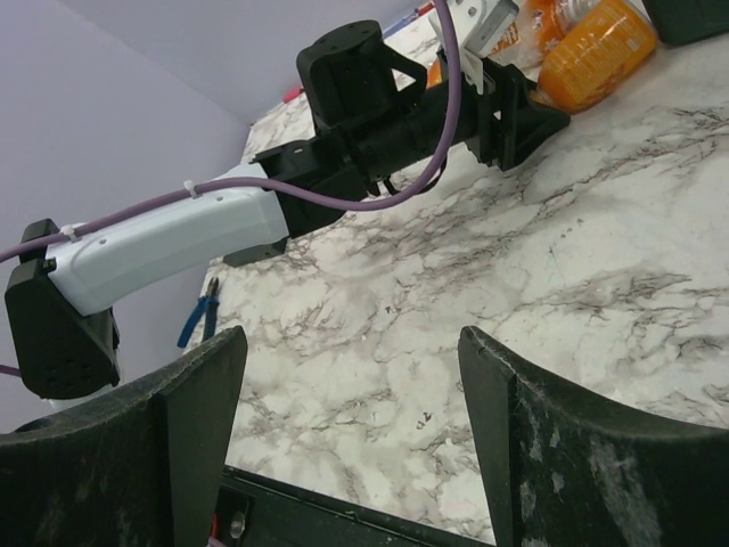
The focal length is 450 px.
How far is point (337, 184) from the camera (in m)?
0.37
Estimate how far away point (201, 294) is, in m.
0.89
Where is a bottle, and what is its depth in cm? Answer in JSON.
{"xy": [613, 39], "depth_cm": 37.8}
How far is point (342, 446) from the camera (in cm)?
49.4
